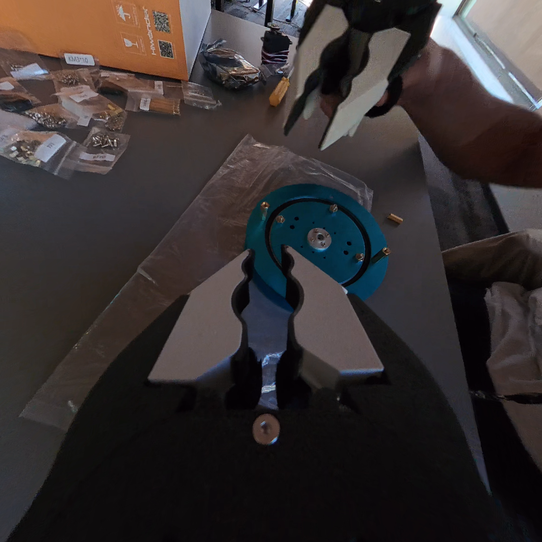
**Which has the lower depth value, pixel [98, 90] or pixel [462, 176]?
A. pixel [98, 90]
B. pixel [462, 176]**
A

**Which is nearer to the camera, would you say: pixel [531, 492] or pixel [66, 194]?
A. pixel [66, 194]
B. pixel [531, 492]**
A

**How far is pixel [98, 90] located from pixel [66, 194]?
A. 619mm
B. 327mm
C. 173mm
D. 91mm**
C

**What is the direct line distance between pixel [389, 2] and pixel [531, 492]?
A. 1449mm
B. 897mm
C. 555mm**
C

